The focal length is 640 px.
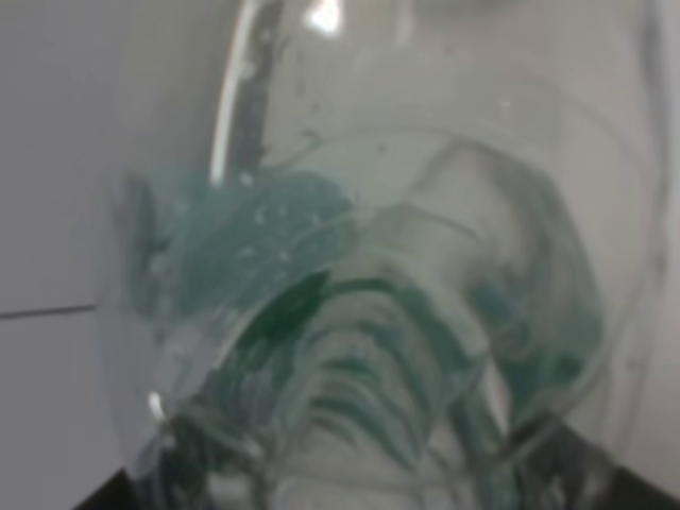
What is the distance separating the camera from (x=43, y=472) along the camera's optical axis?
341mm

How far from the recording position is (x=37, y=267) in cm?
34.6

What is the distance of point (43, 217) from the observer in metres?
0.34

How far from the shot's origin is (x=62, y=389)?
0.35 m

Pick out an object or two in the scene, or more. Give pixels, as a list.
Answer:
- bottle (372, 267)

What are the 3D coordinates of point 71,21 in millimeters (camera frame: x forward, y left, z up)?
(332, 136, 117)

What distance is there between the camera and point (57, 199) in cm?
34.2

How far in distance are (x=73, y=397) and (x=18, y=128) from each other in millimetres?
144

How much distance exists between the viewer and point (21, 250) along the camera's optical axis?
344 millimetres

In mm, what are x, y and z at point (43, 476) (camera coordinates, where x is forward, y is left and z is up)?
(340, 154, -118)

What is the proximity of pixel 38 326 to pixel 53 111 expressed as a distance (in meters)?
0.11

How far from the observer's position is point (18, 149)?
13.32 inches

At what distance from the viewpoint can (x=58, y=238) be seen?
13.56 inches
